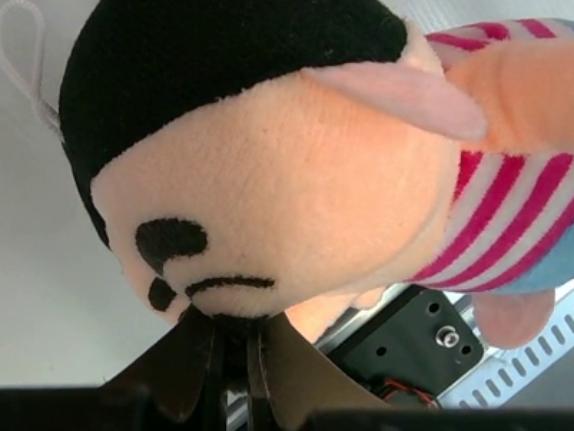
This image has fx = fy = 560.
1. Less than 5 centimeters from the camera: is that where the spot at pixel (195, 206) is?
No.
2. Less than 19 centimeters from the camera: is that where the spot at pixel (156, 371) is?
Yes.
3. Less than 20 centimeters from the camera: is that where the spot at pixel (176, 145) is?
Yes.
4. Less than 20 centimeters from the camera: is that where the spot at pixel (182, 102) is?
Yes.
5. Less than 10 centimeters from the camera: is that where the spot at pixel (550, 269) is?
No.
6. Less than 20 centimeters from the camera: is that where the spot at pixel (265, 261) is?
Yes.
